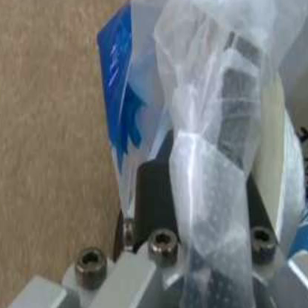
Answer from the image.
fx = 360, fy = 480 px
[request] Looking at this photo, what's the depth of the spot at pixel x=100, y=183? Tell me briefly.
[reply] About 39.1 cm from the camera.
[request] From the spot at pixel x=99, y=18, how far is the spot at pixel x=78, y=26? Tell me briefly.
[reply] About 2.8 cm.
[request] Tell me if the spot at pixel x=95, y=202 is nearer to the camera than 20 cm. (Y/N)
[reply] N
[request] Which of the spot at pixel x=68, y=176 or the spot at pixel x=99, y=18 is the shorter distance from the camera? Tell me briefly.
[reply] the spot at pixel x=68, y=176
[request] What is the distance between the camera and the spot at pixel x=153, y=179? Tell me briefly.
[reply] Its depth is about 12.0 cm.
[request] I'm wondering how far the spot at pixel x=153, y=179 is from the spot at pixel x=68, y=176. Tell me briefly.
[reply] I get 28.2 cm.
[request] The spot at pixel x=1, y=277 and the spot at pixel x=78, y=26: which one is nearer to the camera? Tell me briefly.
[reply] Going with the spot at pixel x=1, y=277.
